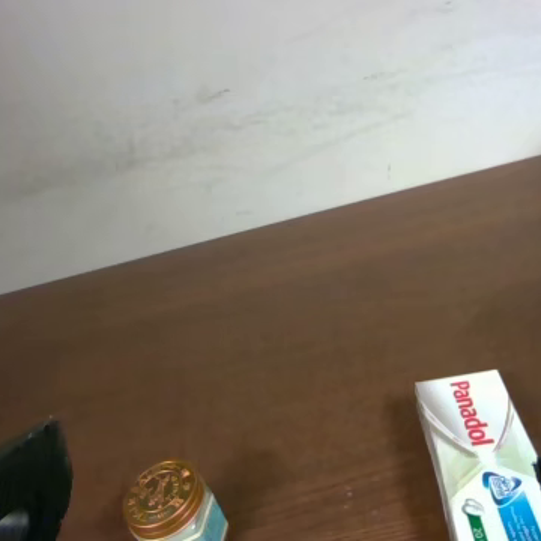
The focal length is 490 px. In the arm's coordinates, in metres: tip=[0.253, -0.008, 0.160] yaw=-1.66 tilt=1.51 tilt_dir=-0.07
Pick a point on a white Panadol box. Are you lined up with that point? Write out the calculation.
White Panadol box: at (480, 445)
Where the gripper would land, going straight down: below the picture
Error right in the picture ≈ 0.059 m
Error up in the picture ≈ 0.109 m
Picture right, in the arm's axes = (cos(yaw), sin(yaw)) = (cos(-1.66), sin(-1.66)) = (-0.089, -0.996)
Picture up, in the arm's axes = (-sin(yaw), cos(yaw)) = (0.996, -0.089)
Move = error right × picture right + error up × picture up = 0.059 × (-0.089, -0.996) + 0.109 × (0.996, -0.089) = (0.103, -0.068) m
Target = tip + move = (0.253, -0.008) + (0.103, -0.068) = (0.356, -0.076) m
Length of the move = √(0.103² + (-0.068)²) = 0.123 m
Lined up (within 0.02 m)? 0.123 ≥ 0.02, so no
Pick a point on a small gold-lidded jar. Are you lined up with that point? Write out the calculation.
Small gold-lidded jar: at (173, 511)
Where the gripper would land, going straight down: below the picture
Error right in the picture ≈ -0.092 m
Error up in the picture ≈ 0.078 m
Picture right, in the arm's axes = (cos(yaw), sin(yaw)) = (cos(-1.66), sin(-1.66)) = (-0.089, -0.996)
Picture up, in the arm's axes = (-sin(yaw), cos(yaw)) = (0.996, -0.089)
Move = error right × picture right + error up × picture up = -0.092 × (-0.089, -0.996) + 0.078 × (0.996, -0.089) = (0.086, 0.085) m
Target = tip + move = (0.253, -0.008) + (0.086, 0.085) = (0.339, 0.077) m
Length of the move = √(0.086² + 0.085²) = 0.121 m
Lined up (within 0.02 m)? 0.121 ≥ 0.02, so no
